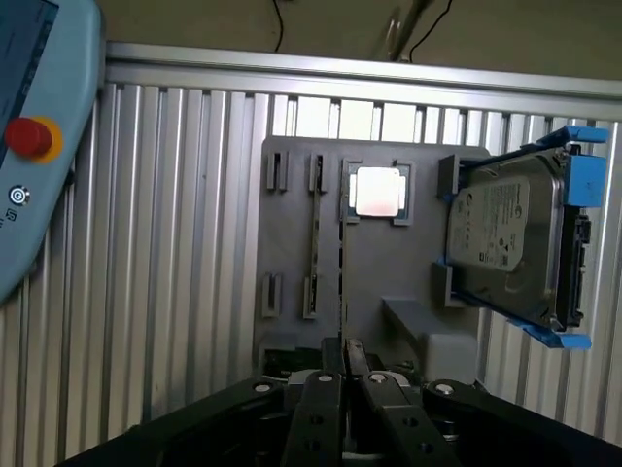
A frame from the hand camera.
### Distance of the square processor chip located at (378, 192) from the lens? Reply in plain English.
Its depth is about 33.5 cm.

### Distance of the tray located at (291, 209) from the lens? Reply in plain English.
Its depth is about 34.9 cm.

### Distance of the light-blue teach pendant located at (38, 146) from the lens? Reply in plain English.
Its depth is about 29.5 cm.

### Distance of the surface at (303, 226) from the lens? Reply in plain English.
Its depth is about 34.9 cm.

### Distance of the surface at (130, 443) from the lens? Reply in plain English.
Its depth is about 7.6 cm.

### Distance of the surface at (319, 117) from the lens? Reply in plain English.
Its depth is about 35.2 cm.

